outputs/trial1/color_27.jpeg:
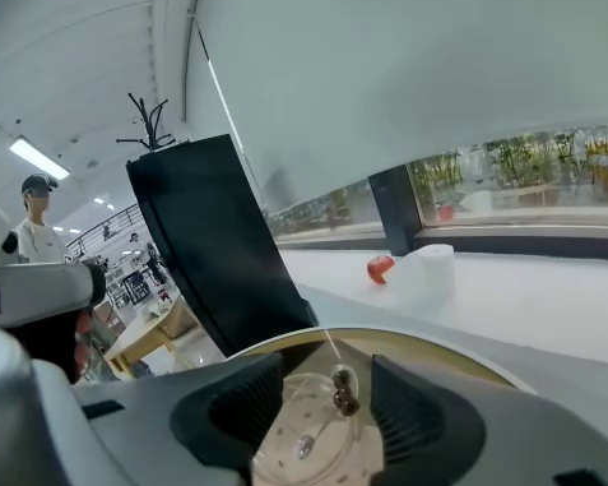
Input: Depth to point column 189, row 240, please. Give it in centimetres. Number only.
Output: 63.8
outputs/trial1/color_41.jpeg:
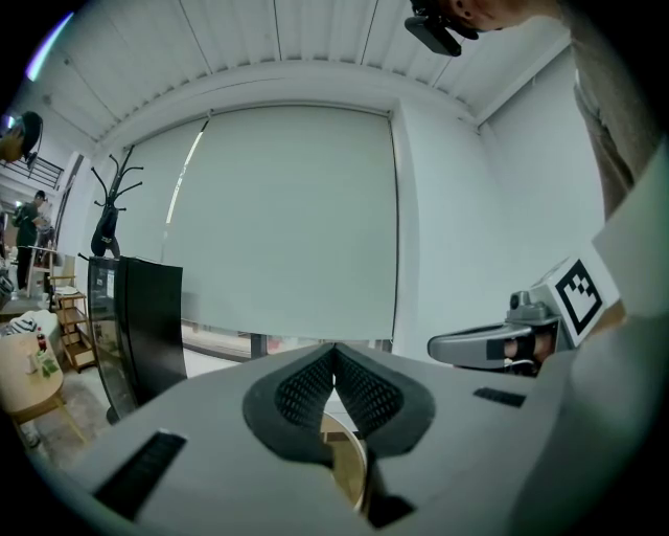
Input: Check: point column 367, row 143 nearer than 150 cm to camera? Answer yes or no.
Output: Yes.
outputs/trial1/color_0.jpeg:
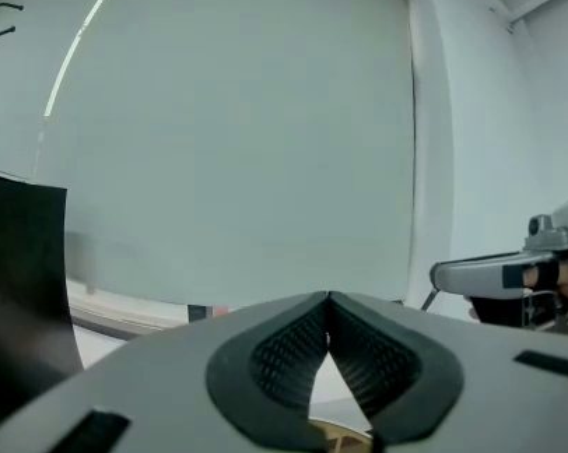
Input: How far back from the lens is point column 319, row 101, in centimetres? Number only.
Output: 76.0
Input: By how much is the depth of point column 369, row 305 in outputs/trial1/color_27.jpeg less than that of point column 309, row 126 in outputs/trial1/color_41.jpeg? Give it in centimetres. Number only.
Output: 56.6
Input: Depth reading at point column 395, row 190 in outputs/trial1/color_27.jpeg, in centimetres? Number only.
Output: 54.3
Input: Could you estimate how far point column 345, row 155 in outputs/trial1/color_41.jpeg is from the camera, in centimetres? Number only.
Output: 103.3
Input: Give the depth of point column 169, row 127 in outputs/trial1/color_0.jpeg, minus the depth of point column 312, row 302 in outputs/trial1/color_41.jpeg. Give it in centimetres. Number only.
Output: -22.2
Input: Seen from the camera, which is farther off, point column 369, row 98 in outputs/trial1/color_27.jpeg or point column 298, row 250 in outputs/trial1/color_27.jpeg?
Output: point column 298, row 250 in outputs/trial1/color_27.jpeg
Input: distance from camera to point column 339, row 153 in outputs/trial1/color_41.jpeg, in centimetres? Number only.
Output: 103.0
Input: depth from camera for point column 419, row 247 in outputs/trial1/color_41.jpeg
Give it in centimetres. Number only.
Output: 81.8
